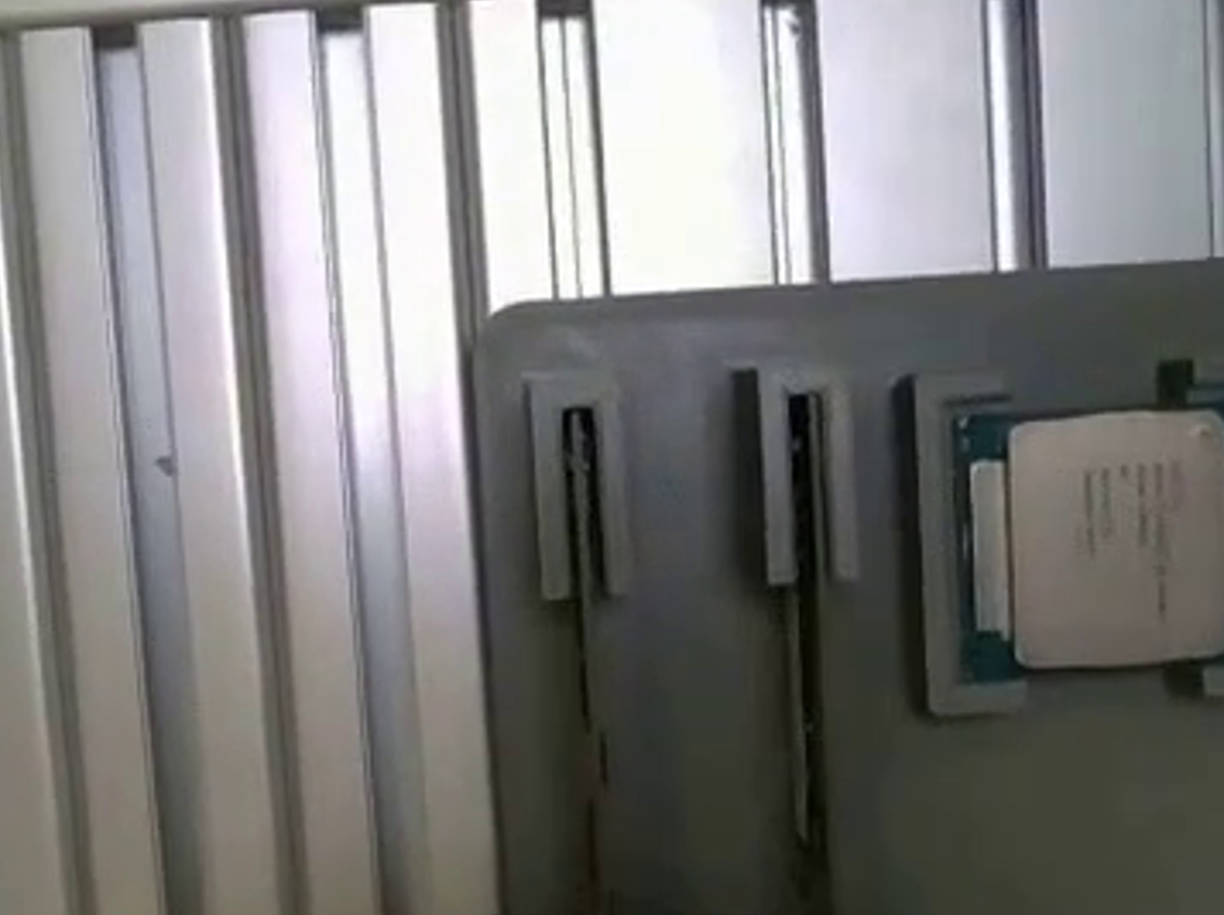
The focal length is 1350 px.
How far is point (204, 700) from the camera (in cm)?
24.5
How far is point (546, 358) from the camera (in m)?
0.23
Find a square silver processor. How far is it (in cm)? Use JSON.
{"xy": [1119, 515], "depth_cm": 22.3}
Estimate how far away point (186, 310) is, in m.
0.24
